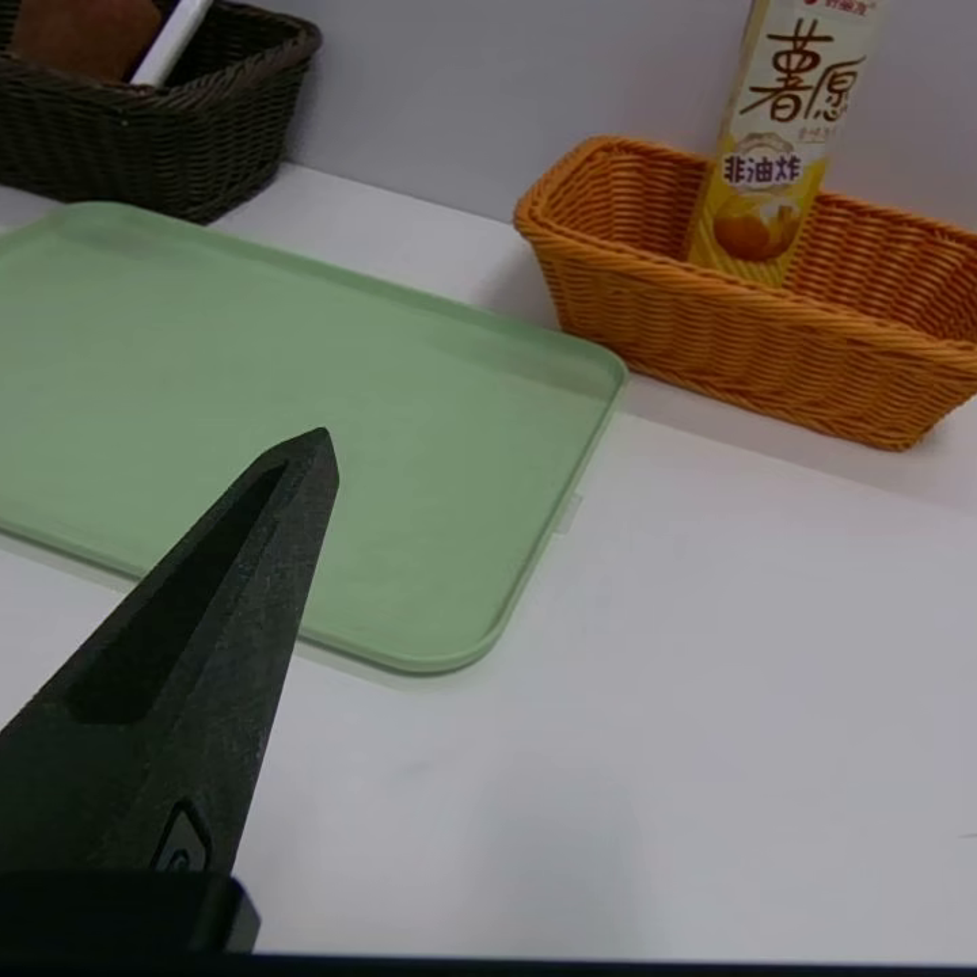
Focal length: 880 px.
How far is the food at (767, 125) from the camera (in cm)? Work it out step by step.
Actual size ≈ 5.7 cm
Edges: (726, 113), (830, 144)
Apparent size = √((830 − 726)² + (144 − 113)²) = 109 px
Distance = focal length × actual size ÷ apparent size = 880 × 5.7 ÷ 109 = 46.0 cm
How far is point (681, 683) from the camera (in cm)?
36.2
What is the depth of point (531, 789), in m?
0.313
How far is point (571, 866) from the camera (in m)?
0.293
